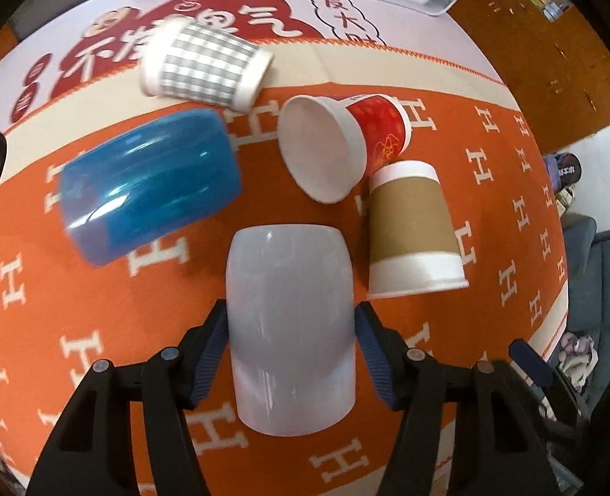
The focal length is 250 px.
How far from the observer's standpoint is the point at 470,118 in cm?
26.1

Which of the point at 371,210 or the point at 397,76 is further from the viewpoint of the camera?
the point at 397,76

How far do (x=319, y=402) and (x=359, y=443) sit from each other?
0.140 m

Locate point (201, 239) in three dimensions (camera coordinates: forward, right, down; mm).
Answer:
(162, -71, -6)

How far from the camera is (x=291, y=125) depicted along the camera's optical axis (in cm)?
15.3

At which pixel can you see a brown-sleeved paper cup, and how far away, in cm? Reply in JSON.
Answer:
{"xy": [414, 234], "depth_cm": 13.7}

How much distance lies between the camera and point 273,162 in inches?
7.15

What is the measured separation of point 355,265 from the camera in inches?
7.42

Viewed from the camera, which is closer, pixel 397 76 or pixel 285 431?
pixel 285 431

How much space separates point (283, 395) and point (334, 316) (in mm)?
40

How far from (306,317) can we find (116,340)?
0.149 metres

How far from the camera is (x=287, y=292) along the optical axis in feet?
0.312

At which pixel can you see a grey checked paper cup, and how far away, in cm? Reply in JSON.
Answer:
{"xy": [206, 65], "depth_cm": 12.4}

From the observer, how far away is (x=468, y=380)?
0.065m

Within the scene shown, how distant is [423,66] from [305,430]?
0.403 metres

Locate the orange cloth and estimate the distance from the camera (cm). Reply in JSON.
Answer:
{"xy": [484, 225], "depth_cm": 23.6}

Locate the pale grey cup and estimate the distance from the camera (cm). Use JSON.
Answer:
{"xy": [291, 328], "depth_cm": 9.4}

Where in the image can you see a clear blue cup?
(150, 180)

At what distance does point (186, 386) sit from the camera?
6.4cm

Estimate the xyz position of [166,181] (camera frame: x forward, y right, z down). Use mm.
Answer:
(112, -71, -34)

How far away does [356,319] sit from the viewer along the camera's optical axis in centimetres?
11.2

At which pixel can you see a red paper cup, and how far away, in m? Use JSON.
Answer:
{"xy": [342, 143], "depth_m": 0.128}

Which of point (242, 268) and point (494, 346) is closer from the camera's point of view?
point (242, 268)
